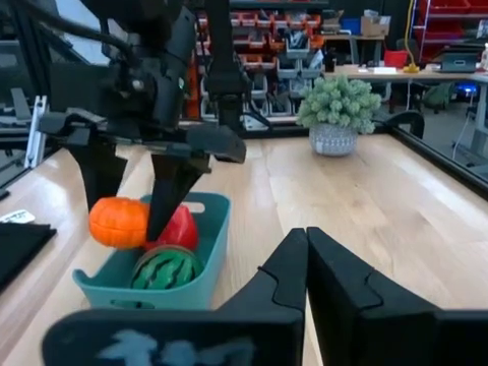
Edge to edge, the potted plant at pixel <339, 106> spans 0.14 m.
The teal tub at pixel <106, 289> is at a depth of 0.23 m.
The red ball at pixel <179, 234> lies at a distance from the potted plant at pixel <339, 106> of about 0.37 m.
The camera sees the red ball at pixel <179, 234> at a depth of 0.32 m.
